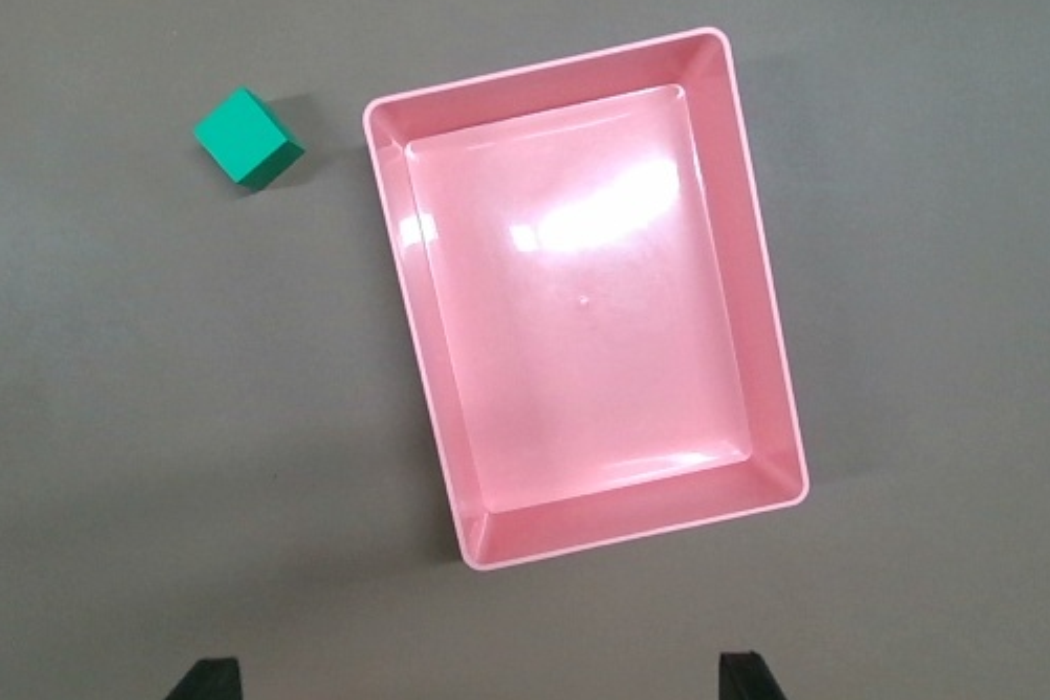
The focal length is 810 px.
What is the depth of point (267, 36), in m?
0.608
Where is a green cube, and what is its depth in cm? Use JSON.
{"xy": [244, 137], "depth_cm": 57.0}
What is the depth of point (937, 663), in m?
0.665
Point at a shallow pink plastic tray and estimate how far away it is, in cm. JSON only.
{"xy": [569, 200], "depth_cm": 62.0}
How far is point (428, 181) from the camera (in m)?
0.619
